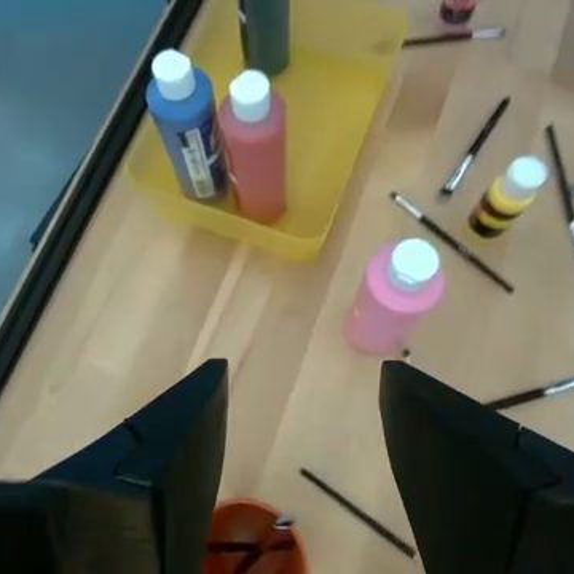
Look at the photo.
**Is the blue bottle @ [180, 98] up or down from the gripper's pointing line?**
up

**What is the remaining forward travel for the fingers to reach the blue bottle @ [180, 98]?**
about 11.6 inches

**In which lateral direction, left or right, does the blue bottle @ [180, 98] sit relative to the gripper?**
left

